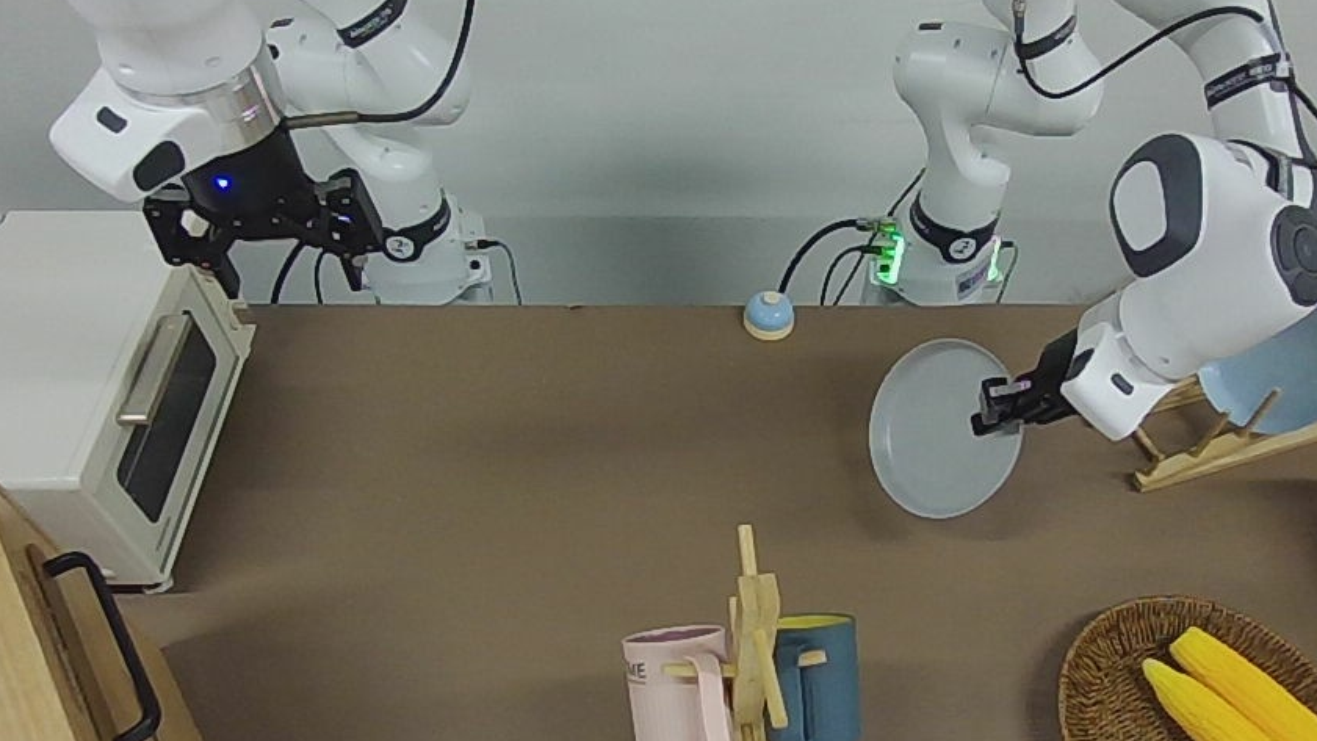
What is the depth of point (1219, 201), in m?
0.711
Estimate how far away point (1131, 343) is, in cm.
77.1
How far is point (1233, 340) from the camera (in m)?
0.720
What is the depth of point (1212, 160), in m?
0.731
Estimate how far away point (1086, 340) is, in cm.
80.1
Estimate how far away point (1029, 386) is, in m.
0.876
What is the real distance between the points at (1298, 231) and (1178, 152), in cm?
10.6
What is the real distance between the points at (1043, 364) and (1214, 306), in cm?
17.2
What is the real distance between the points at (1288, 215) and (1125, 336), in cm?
13.8
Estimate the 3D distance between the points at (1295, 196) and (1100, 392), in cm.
21.4
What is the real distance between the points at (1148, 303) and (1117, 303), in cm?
3.5
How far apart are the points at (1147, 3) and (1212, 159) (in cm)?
16.4
